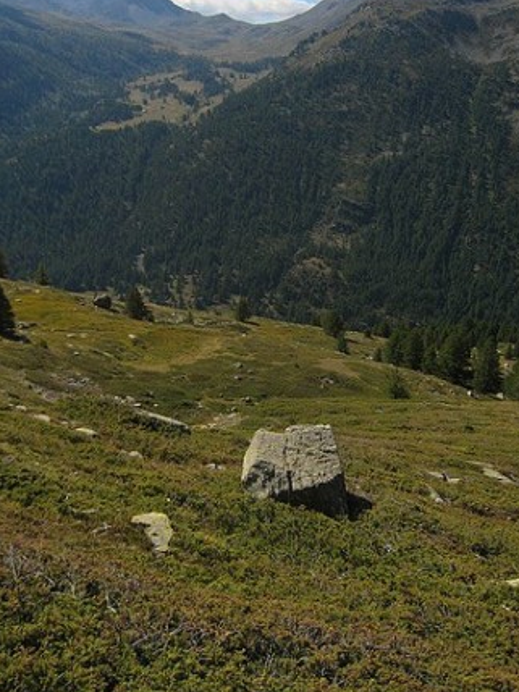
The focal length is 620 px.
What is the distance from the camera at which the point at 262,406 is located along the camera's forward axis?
61003 millimetres

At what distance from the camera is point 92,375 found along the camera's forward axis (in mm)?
61175

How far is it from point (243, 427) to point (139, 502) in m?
31.5

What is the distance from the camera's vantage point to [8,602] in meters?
12.1

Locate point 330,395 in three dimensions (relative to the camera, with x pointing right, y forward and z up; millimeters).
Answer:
(8301, 73962, -5822)

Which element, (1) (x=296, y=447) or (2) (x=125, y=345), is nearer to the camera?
(1) (x=296, y=447)

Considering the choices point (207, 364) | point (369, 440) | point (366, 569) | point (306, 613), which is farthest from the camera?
point (207, 364)

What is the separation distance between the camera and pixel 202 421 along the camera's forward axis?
56944 mm

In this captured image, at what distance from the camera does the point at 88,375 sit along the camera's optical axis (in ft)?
199

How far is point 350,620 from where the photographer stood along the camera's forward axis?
51.9 ft

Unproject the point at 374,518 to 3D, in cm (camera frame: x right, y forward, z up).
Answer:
(423, 2359, -638)

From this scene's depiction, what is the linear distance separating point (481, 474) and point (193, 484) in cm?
2489

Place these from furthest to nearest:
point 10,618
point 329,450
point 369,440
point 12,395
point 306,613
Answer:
point 369,440, point 12,395, point 329,450, point 306,613, point 10,618

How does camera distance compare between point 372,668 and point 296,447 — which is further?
point 296,447

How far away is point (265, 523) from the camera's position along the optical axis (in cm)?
2095

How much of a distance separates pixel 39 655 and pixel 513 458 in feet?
140

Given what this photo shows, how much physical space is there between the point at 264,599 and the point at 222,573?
62.9 inches

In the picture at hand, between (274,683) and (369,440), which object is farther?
(369,440)

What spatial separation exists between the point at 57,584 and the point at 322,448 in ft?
43.4

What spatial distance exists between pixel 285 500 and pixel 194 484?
10.9ft

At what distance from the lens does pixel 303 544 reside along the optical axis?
794 inches

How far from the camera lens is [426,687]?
13.3 meters

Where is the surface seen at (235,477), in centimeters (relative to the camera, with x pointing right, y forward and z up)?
(-98, 2478, -521)
